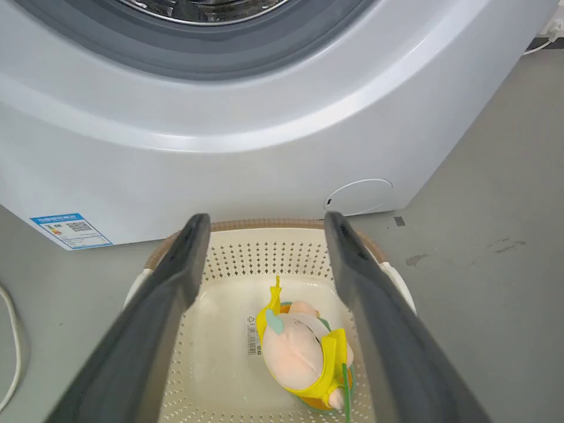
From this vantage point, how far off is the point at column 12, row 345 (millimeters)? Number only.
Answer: 429
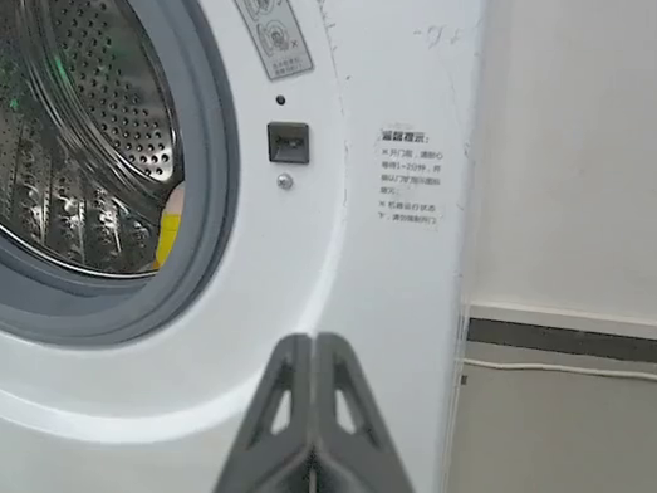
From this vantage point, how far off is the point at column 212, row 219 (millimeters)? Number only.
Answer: 370
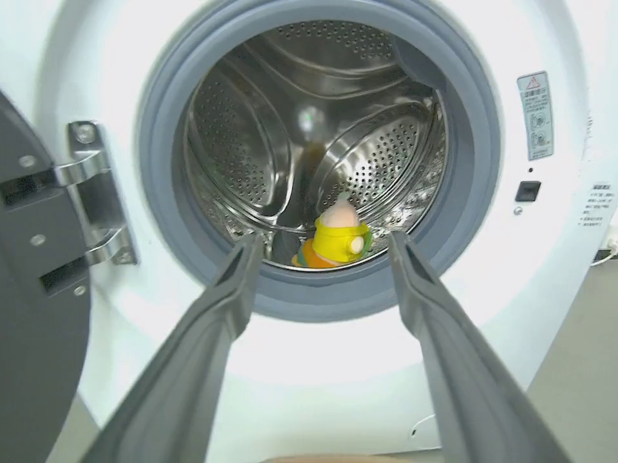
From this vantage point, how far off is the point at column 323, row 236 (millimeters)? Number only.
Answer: 526
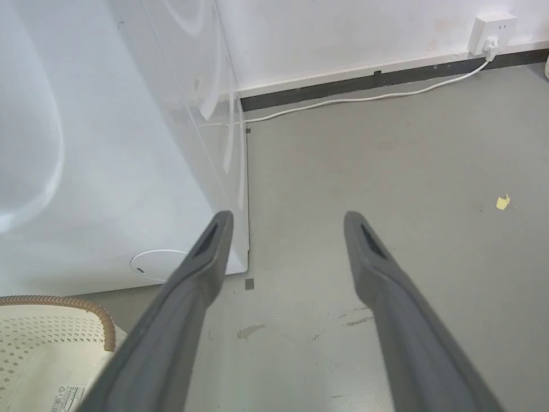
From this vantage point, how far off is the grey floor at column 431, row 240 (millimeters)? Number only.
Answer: 510
